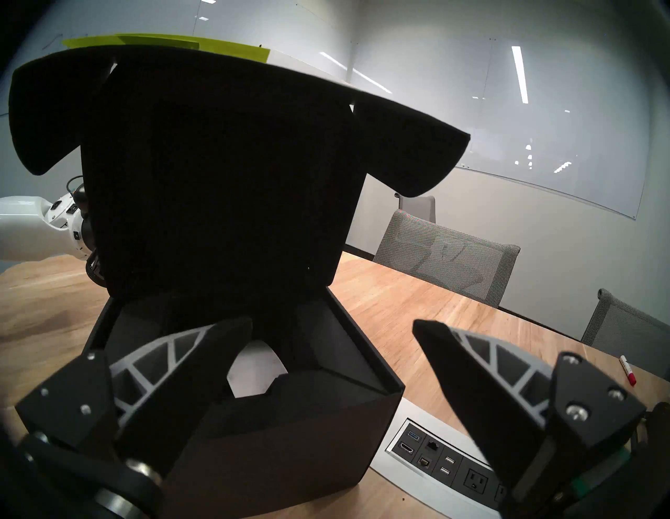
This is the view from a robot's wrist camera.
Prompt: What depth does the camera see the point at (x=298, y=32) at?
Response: about 81.0 inches

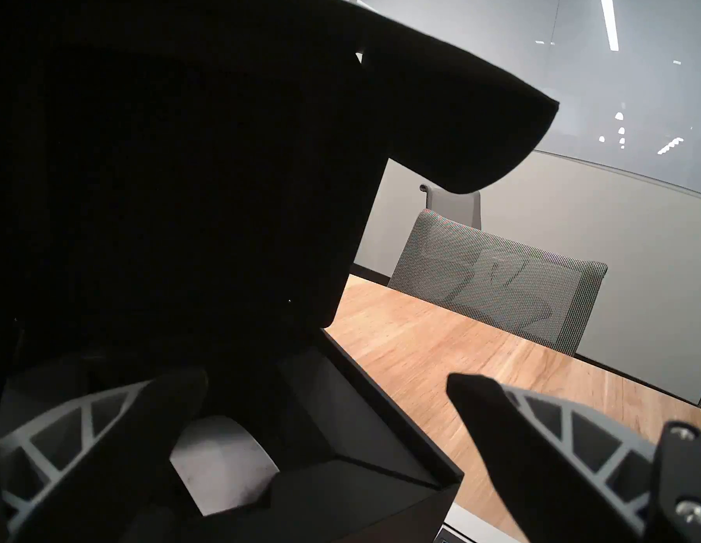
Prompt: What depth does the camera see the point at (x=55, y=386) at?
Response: about 7.2 inches

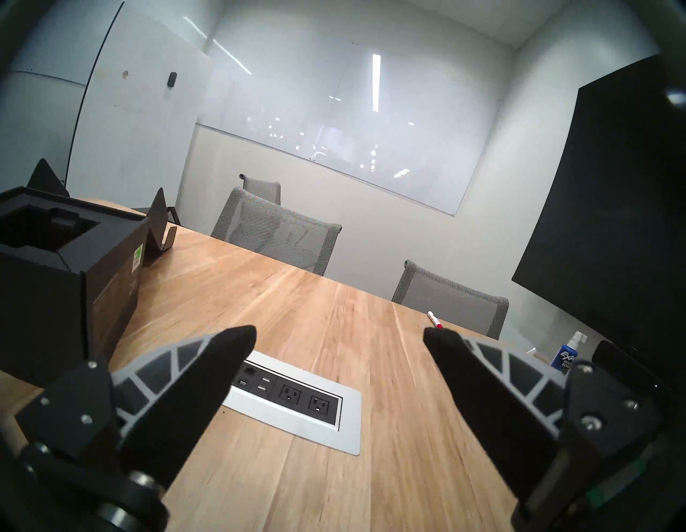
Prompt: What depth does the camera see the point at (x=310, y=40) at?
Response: about 88.9 inches

